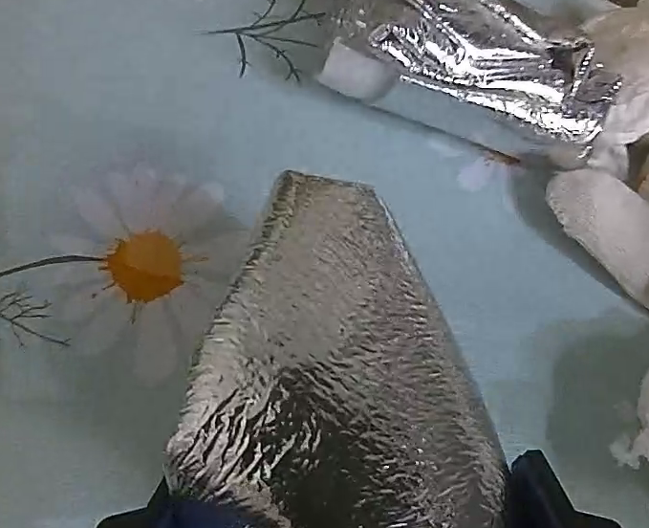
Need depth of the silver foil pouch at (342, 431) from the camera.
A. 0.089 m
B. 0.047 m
A
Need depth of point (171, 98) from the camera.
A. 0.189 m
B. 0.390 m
A
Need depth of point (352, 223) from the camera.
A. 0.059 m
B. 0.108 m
B
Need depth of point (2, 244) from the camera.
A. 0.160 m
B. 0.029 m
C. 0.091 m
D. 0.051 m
A
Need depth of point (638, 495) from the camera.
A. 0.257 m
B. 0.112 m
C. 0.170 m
C
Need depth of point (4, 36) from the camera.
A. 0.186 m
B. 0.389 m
A
